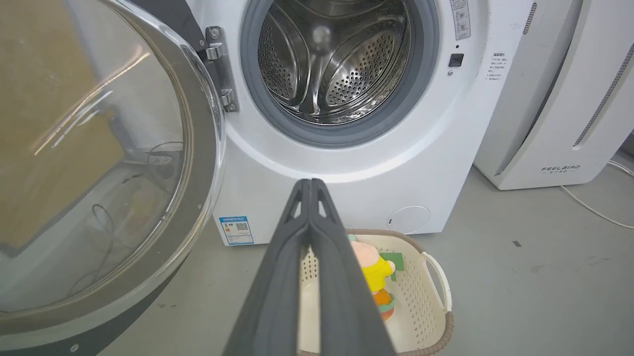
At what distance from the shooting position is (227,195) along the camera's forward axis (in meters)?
0.554

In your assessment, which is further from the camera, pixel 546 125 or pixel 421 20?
pixel 546 125

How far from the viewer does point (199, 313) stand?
0.553 m

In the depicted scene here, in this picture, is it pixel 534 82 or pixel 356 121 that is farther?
pixel 534 82

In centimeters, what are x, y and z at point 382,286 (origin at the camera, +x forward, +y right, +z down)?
(49.3, 14.0, 23.6)

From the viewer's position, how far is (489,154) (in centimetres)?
86.8

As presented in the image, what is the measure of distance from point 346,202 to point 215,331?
15.96 inches

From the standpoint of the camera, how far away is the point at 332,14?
678mm

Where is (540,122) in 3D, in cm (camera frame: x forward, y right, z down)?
(67.1, 65.1, -14.0)

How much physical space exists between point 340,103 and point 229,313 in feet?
2.214

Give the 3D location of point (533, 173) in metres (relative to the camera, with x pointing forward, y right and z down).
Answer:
(0.786, 0.735, 0.007)

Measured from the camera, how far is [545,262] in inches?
24.37

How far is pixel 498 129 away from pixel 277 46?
0.786 meters

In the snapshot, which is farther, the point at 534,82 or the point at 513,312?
the point at 534,82

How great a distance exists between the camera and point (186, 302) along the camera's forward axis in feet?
1.884

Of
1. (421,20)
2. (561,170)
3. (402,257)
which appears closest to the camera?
(421,20)

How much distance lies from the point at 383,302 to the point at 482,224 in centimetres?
47.0

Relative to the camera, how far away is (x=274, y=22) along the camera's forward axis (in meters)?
0.676

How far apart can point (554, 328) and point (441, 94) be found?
1.849ft

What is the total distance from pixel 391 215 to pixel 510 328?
1.126ft

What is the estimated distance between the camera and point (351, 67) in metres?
0.760

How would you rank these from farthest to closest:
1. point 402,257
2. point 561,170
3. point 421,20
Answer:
point 561,170
point 402,257
point 421,20

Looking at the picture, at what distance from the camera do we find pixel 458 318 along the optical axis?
520mm
